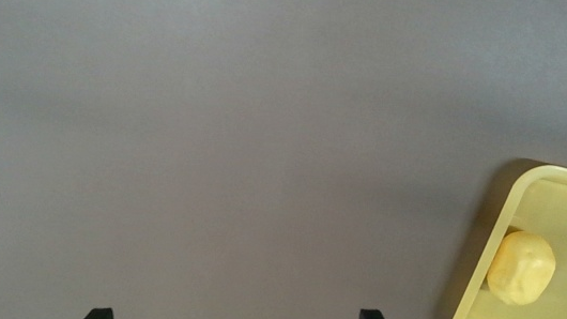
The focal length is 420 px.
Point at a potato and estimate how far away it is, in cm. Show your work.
Position in the image: (522, 267)
Endpoints: (505, 302), (538, 235)
Apparent span = √((538 − 505)² + (302 − 235)²) = 75 px
Physical span ≈ 8.8 cm
Distance from the camera = focal length × physical span ÷ apparent span = 420 × 8.8 ÷ 75 = 49.3 cm
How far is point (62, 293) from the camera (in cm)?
63.8
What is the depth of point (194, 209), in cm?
55.8
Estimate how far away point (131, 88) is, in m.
0.52
